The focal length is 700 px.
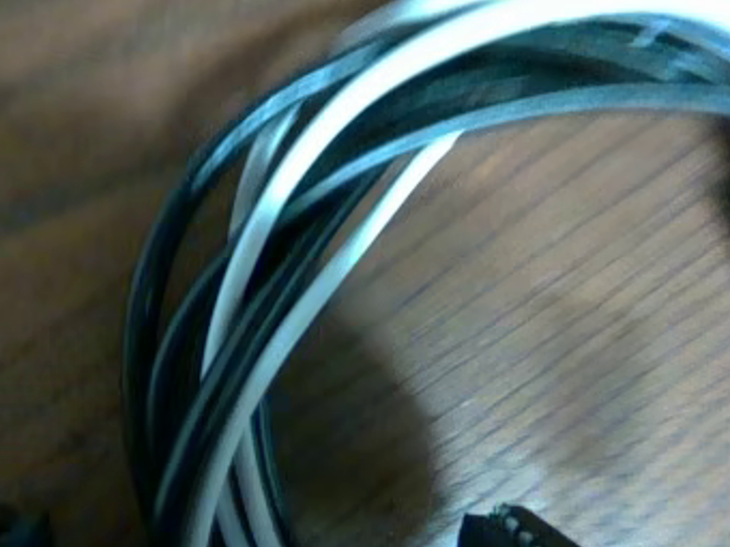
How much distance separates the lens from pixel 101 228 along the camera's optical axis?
97 mm

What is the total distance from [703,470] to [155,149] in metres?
0.10

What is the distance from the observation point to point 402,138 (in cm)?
10.1

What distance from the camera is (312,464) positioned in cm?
10.3

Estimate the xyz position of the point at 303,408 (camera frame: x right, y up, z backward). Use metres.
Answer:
(-0.009, -0.020, -0.104)

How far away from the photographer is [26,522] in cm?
8.7

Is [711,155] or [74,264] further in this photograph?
[711,155]

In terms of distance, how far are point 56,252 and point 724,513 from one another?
11.3 centimetres

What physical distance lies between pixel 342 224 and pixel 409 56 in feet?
0.08

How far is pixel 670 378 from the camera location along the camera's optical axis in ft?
0.39

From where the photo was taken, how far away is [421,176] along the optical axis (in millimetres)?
107

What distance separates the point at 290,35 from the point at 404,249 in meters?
0.04

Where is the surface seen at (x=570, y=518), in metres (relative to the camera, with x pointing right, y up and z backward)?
(0.032, -0.039, -0.114)

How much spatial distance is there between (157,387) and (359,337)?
31mm

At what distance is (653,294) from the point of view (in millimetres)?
120

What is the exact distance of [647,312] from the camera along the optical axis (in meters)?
0.12

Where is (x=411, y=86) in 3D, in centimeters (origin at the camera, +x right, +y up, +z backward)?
(0.6, 2.6, -10.2)

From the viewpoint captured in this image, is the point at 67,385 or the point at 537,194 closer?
the point at 67,385

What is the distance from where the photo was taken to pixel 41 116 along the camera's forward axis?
9.6cm

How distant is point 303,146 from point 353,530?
5.7 centimetres
